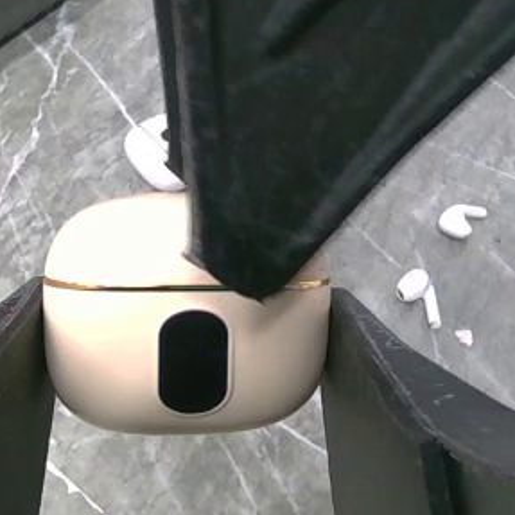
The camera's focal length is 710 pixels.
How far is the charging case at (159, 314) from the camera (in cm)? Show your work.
Actual size ≈ 5.1 cm
Endpoints: (43, 314), (327, 314)
Size in the image = 327 − 43 = 284 px
Distance from the camera = focal length × actual size / size in the image = 710 × 5.1 / 284 = 12.7 cm
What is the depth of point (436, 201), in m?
0.402
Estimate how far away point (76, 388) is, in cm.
12.3
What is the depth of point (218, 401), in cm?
12.3
